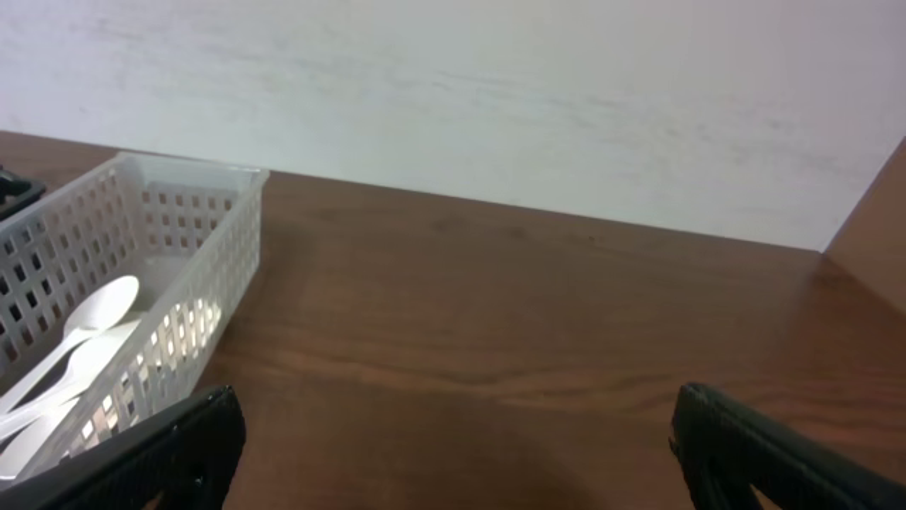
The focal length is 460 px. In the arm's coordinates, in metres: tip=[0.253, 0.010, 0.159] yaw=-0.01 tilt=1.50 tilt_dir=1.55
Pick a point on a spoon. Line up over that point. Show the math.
Spoon: at (102, 309)
Where the gripper would land: below the image
Error right in the image ≈ -0.229 m
Error up in the image ≈ 0.195 m
Image right, in the arm's axes = (cos(yaw), sin(yaw)) = (cos(-0.01), sin(-0.01)) = (1.000, -0.010)
Image up, in the arm's axes = (-sin(yaw), cos(yaw)) = (0.010, 1.000)
Move = error right · image right + error up · image up = -0.229 · (1.000, -0.010) + 0.195 · (0.010, 1.000) = (-0.227, 0.197) m
Target = tip + move = (0.253, 0.010) + (-0.227, 0.197) = (0.026, 0.207) m
Length of the move = √((-0.227)² + 0.197²) = 0.301 m
Lined up before moving (within 0.02 m)? 0.301 ≥ 0.02, so no
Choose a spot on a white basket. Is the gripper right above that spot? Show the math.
White basket: at (156, 218)
Where the gripper would land: below the image
Error right in the image ≈ -0.236 m
Error up in the image ≈ 0.283 m
Image right, in the arm's axes = (cos(yaw), sin(yaw)) = (cos(-0.01), sin(-0.01)) = (1.000, -0.010)
Image up, in the arm's axes = (-sin(yaw), cos(yaw)) = (0.010, 1.000)
Move = error right · image right + error up · image up = -0.236 · (1.000, -0.010) + 0.283 · (0.010, 1.000) = (-0.233, 0.285) m
Target = tip + move = (0.253, 0.010) + (-0.233, 0.285) = (0.020, 0.295) m
Length of the move = √((-0.233)² + 0.285²) = 0.368 m
Lined up (within 0.02 m)? 0.368 ≥ 0.02, so no
